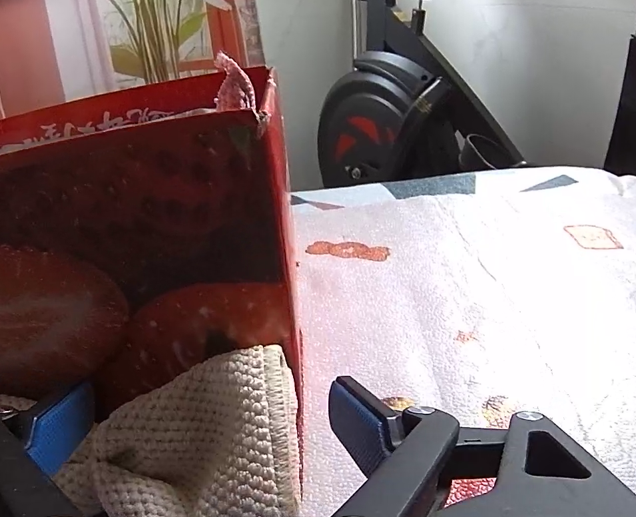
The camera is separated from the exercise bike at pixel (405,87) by 0.998 meters.
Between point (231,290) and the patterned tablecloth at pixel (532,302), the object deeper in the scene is the patterned tablecloth at pixel (532,302).
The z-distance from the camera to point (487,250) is 0.348 meters.
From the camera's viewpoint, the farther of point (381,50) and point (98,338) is point (381,50).
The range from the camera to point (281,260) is 0.175 meters.
